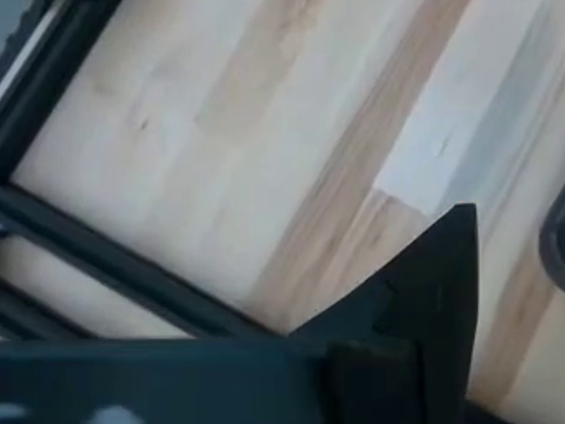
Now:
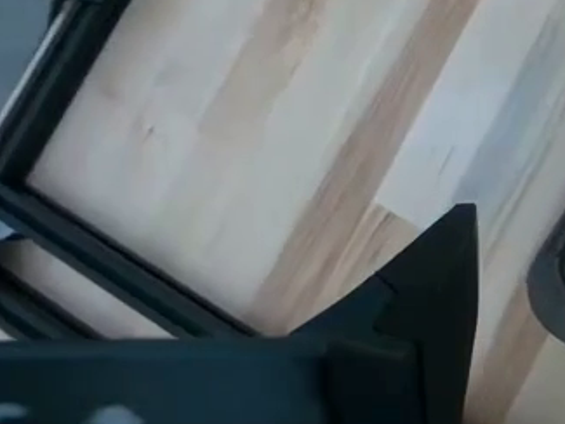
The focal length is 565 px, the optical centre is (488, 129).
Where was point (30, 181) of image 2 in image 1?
[16, 177]
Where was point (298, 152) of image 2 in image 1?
[297, 140]
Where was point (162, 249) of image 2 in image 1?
[157, 241]
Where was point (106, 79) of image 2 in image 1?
[99, 74]
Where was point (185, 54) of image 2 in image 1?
[181, 49]
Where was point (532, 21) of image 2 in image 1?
[524, 14]
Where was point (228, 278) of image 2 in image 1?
[227, 268]
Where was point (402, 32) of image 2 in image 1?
[399, 25]
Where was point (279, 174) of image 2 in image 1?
[278, 163]
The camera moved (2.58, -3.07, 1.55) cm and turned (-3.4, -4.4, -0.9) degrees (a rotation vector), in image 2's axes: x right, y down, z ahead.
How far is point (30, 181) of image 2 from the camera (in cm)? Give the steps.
Match in image 1: (16, 177)
Lens distortion: too large to triangulate
Depth by eye ~ 38.2 cm
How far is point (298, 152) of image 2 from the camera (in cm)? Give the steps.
Match in image 1: (297, 140)
Lens distortion: small
Without the rotation = (297, 140) rotated by (3.4, 4.4, 0.9) degrees = (344, 104)
Disparity in y = 104 - 152 = -48 px
Pixels from centre = 104 - 129 = -25 px
Depth = (focal length * move down - pixels from centre * move ahead) / disparity = (565 * (-3.07) - (-25) * 1.55) / (-48) = (-1734.55 - (-38.75)) / (-48) = -1695.8 / (-48) = 35.3 cm
